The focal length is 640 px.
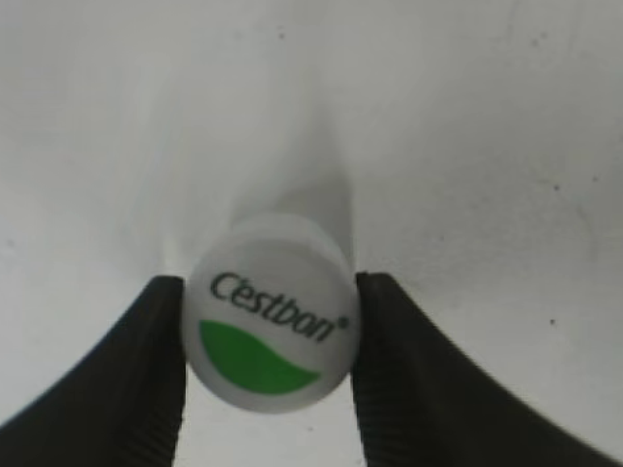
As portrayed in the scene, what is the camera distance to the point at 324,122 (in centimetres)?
12.1

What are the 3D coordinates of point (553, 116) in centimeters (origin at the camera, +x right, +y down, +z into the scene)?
(4.5, -2.2, 12.2)

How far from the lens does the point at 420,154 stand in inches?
4.87

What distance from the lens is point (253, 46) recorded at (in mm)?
117

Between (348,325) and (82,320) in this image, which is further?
(82,320)

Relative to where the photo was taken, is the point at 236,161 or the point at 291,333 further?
the point at 236,161

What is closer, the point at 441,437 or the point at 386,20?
the point at 441,437

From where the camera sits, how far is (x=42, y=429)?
0.237 ft

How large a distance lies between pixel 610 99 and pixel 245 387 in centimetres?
8.4

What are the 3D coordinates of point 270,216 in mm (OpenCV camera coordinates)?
(-8, -3, 121)

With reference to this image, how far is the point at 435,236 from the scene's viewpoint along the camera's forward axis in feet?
0.422

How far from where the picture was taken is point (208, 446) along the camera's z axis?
0.142 meters

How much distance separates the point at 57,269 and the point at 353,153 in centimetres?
6.4

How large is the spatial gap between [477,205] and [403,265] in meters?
0.018

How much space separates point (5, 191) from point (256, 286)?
0.060 m

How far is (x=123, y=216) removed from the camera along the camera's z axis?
0.414 feet

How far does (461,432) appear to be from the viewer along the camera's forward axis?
7.4 centimetres
